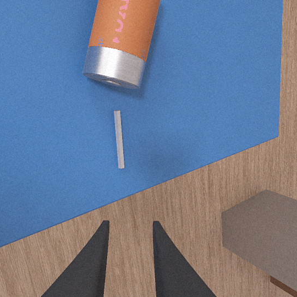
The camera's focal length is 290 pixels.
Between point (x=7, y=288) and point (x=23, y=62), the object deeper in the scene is point (x=7, y=288).
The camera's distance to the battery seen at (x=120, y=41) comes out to 15cm.
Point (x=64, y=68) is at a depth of 16cm.
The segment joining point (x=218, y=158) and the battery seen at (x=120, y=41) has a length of 15cm.
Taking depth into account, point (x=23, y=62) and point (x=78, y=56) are 3cm apart.
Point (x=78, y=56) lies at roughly 17cm from the camera.
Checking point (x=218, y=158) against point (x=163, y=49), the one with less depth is point (x=163, y=49).
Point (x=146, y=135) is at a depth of 20cm.
